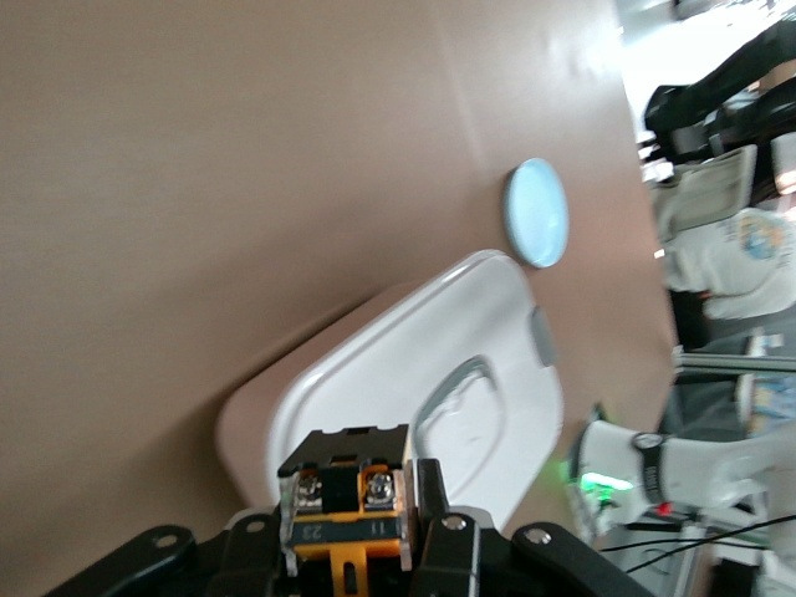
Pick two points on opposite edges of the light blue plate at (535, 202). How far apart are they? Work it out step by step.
Real size ≈ 18.3 cm
Opposite edges: (536, 158), (536, 266)
Apparent size = 266 - 158 = 108 px
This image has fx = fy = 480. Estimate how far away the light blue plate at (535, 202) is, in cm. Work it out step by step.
Distance = focal length · real size / apparent size = 480 · 18.3 / 108 = 81.3 cm
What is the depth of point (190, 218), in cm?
42.1
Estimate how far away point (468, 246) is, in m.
0.710
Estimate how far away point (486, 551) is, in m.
0.112
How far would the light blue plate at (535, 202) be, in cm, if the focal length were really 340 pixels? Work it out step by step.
Distance = focal length · real size / apparent size = 340 · 18.3 / 108 = 57.6 cm
